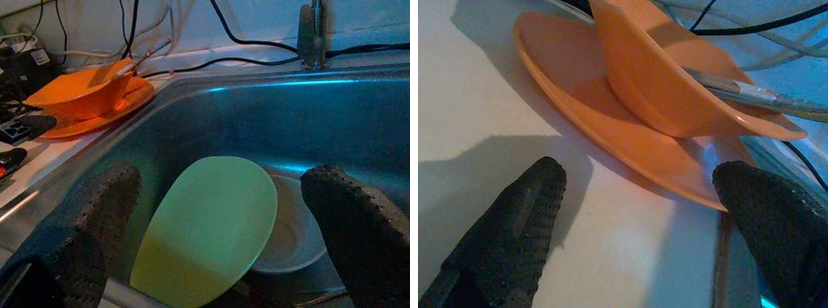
Going by depth from the camera, is the surface at column 212, row 293 the nearer one relative to the white bowl at pixel column 292, row 231? yes
Estimate the camera's range to the tap at pixel column 310, row 32. ~349 millimeters
Between the green plate at pixel column 212, row 218 and the surface at column 384, row 51, what's closest to the camera? the green plate at pixel column 212, row 218
I'd like to know which is nearer the camera: the surface at column 210, row 185 or the surface at column 342, row 276. the surface at column 342, row 276
How far does the camera sit from the surface at column 291, row 133? ~425 millimeters
Given the surface at column 251, row 263 and the surface at column 364, row 157, return the one closer to the camera. the surface at column 251, row 263
